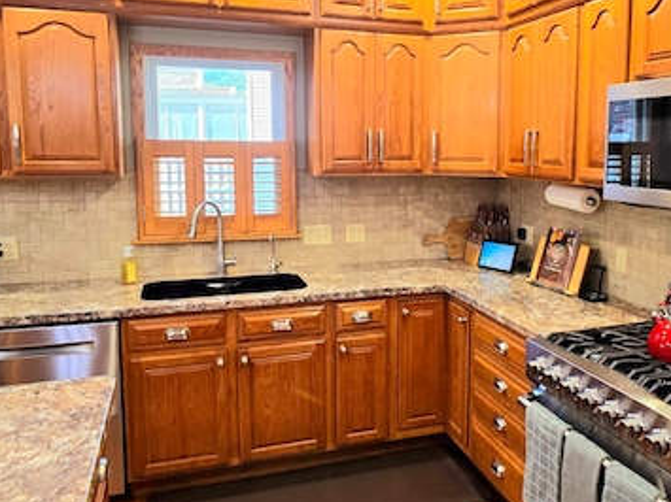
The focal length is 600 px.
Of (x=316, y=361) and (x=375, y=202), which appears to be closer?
(x=316, y=361)

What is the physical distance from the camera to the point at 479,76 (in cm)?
297

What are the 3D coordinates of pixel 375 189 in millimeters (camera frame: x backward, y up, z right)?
(-3460, 362, 238)

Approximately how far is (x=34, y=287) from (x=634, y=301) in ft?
9.15

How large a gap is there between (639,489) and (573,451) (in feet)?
0.88

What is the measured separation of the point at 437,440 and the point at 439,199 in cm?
137

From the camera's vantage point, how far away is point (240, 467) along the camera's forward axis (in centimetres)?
299

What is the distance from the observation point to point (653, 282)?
239 centimetres

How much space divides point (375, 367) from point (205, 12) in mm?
1893

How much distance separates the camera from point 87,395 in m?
1.63

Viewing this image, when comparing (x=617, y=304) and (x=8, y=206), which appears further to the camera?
(x=8, y=206)

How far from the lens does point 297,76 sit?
3274mm

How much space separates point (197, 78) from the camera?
3172mm

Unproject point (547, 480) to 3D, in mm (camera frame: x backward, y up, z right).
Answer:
(-1976, -764, 710)

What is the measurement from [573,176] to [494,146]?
639 millimetres

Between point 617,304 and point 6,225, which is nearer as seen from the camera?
point 617,304

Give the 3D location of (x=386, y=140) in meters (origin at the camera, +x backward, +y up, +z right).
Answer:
(-3.11, 0.59, 0.27)

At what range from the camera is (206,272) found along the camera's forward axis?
329 centimetres

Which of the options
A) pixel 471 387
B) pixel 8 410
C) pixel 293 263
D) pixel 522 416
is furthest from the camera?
pixel 293 263

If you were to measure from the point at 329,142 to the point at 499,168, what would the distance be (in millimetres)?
882

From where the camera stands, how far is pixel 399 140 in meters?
3.12

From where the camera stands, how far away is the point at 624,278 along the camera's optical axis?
255 cm

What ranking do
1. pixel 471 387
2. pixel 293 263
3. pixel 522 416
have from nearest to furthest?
pixel 522 416 → pixel 471 387 → pixel 293 263
